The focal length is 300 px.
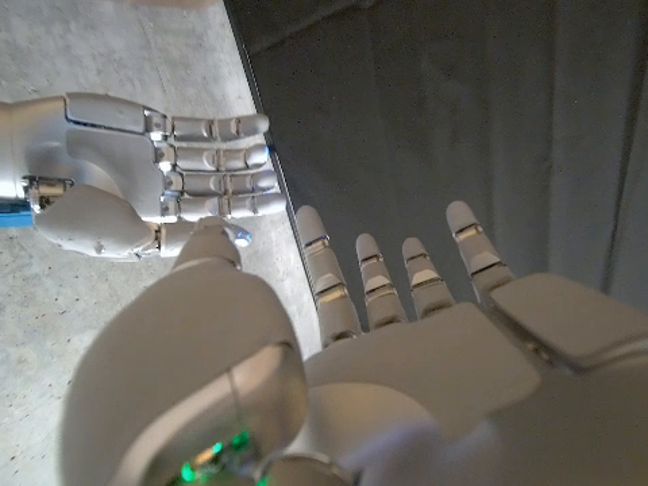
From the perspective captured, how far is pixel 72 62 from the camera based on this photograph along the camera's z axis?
0.613 meters

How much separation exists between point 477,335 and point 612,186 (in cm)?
49.2

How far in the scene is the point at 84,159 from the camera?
22.2 centimetres

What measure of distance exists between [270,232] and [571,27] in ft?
2.734

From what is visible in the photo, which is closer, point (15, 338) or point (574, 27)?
point (574, 27)

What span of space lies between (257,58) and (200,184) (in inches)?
25.07

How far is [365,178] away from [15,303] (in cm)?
70.5

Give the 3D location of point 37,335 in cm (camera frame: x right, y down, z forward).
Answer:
(-55.4, 16.6, 62.5)

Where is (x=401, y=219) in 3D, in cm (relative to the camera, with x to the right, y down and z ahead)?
(16.9, -4.6, 63.8)

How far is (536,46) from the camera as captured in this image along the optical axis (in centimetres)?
39.4

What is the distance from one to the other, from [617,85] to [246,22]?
735 mm

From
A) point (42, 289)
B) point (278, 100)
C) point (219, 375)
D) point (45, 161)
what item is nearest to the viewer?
point (219, 375)

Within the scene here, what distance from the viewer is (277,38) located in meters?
0.698

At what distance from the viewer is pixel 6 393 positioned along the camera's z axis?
1.990 ft

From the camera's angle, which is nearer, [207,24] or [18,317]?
[18,317]

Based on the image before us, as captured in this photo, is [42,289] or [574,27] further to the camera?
[42,289]

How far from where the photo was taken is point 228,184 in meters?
0.258

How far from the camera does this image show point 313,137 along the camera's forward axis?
0.731 metres

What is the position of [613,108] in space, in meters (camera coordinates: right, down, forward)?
(0.369, -0.157, 0.360)

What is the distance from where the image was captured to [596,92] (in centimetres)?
36.7

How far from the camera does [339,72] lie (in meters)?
0.621

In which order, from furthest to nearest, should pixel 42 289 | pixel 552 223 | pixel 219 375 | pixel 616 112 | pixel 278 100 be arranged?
pixel 278 100 → pixel 42 289 → pixel 552 223 → pixel 616 112 → pixel 219 375

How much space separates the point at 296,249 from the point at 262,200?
0.839 meters
